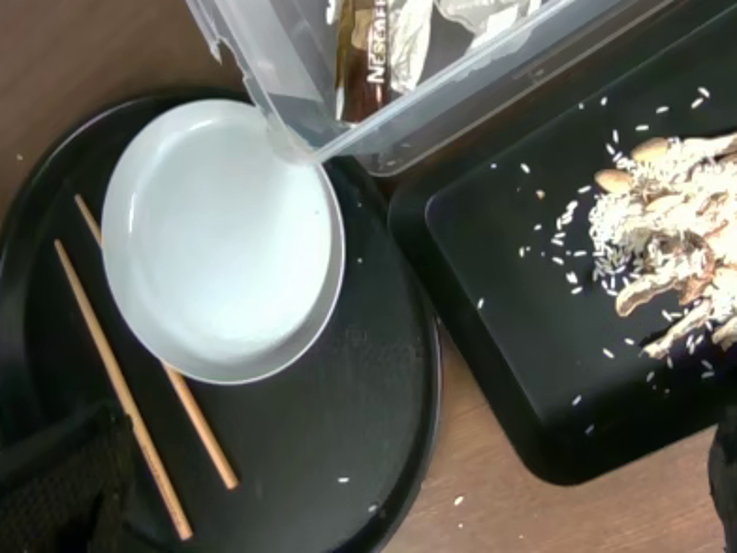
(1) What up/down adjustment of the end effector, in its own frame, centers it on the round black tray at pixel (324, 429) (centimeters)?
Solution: 22.4 centimeters down
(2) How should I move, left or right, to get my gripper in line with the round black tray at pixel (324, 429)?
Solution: left
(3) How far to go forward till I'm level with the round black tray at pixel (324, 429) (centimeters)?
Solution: approximately 23.3 centimeters
